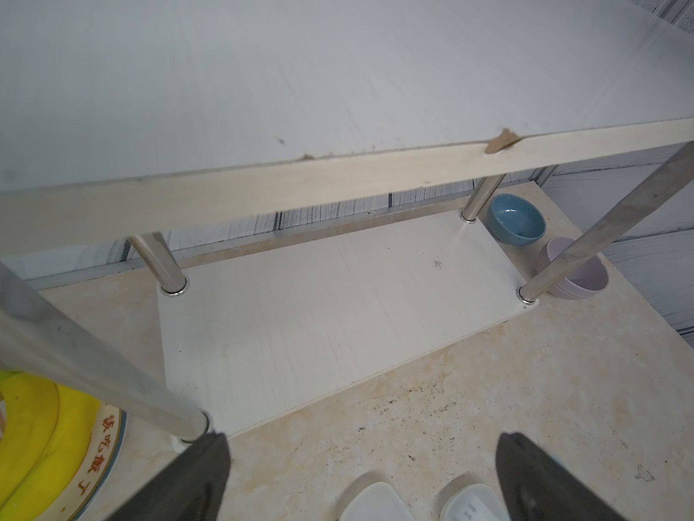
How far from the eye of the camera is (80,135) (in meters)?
0.068

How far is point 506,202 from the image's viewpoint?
1.931 ft

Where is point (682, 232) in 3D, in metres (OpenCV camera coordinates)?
(0.623, -0.050, 0.529)

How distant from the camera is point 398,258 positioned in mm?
427

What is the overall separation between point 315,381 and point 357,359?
0.176ft

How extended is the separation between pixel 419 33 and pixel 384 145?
8.6 cm

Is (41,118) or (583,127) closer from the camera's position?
(41,118)

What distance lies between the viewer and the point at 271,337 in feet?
1.092

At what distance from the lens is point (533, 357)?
1.464ft

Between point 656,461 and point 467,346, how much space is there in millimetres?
294

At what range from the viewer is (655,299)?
57.2 cm

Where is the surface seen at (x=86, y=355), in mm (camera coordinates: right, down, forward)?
(-113, 39, 127)

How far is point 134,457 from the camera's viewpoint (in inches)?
11.90

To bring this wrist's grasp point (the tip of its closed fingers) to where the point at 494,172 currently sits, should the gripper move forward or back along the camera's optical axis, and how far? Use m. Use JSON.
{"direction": "forward", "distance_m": 0.020}

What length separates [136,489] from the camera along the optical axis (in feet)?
0.946

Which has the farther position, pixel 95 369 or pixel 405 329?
pixel 405 329

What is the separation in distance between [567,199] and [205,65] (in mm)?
815

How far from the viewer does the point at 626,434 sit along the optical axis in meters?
0.401

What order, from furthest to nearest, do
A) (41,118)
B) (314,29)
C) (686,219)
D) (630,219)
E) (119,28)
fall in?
(686,219) → (630,219) → (314,29) → (119,28) → (41,118)

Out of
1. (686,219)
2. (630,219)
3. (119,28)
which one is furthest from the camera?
(686,219)

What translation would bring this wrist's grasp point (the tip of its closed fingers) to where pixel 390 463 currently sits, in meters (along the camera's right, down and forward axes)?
(0.050, 0.171, 0.243)

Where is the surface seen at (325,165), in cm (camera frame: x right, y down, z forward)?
(-0.5, -2.3, 8.0)

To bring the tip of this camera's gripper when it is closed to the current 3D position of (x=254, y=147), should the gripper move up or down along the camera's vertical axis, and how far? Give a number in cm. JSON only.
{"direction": "up", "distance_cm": 8.2}

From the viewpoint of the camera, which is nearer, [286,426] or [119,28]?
[119,28]

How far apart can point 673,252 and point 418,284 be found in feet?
1.780

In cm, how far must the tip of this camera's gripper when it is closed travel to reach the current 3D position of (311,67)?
11.9

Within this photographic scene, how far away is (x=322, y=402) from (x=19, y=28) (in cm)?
36.2
